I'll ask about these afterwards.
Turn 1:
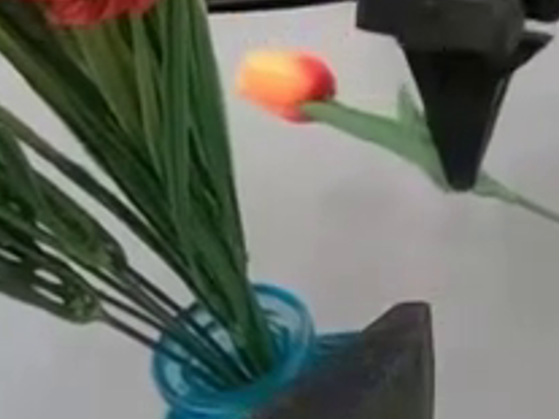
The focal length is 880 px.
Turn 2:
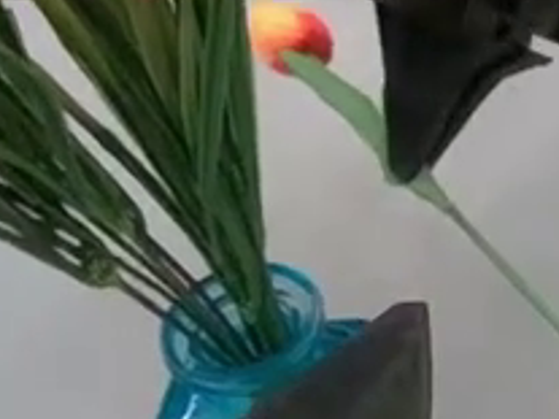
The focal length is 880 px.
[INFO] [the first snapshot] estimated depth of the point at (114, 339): 45.9cm
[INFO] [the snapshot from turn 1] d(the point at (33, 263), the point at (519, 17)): 18.0cm
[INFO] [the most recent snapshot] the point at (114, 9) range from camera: 17.3cm
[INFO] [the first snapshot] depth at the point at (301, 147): 54.4cm
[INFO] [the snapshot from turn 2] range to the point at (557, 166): 48.1cm
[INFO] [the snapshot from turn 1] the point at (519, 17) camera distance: 29.8cm
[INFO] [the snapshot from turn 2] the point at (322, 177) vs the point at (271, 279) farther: The point at (322, 177)
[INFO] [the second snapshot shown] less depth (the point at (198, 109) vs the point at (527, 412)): The point at (198, 109)
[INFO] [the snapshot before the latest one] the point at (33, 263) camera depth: 20.8cm
